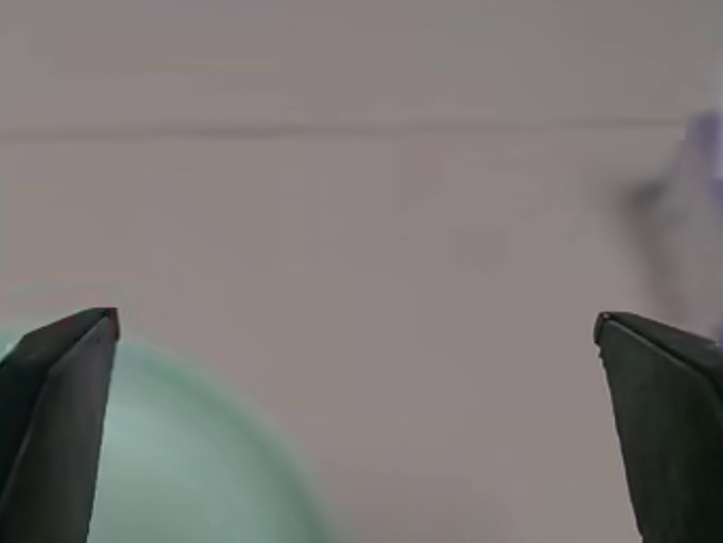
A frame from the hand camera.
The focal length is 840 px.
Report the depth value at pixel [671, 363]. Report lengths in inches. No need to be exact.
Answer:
4in
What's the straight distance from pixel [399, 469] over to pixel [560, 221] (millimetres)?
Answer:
151mm
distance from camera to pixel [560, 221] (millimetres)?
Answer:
373mm
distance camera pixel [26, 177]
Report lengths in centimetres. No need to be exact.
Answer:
35cm
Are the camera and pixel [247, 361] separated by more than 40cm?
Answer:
no
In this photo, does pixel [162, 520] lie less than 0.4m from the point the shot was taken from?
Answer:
yes
